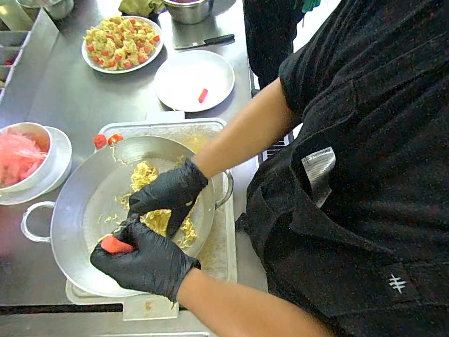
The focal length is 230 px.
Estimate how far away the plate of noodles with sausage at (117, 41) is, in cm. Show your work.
Opposite edges: (81, 46), (163, 46)
Physical size ≈ 26.5 cm
Apparent size = 163 - 81 = 82 px
Distance = focal length · physical size / apparent size = 230 · 26.5 / 82 = 74.3 cm
